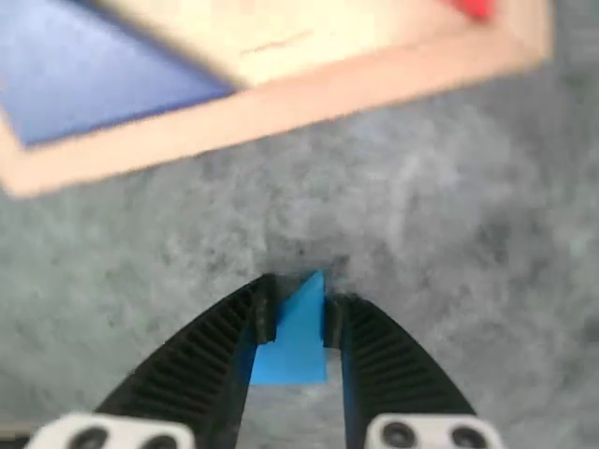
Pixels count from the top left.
measured depth of point (240,76):
9.3 centimeters
lens-to-point (172,263) distance:
11.5 centimeters
extra depth of point (113,240) over point (463,420):
3.6 centimeters
closer one (point (403,208), point (494,411)):
point (403,208)
point (379,371) camera depth:
9.1 centimeters
3D distance between point (494,411) and point (403,208):
8.1 centimeters
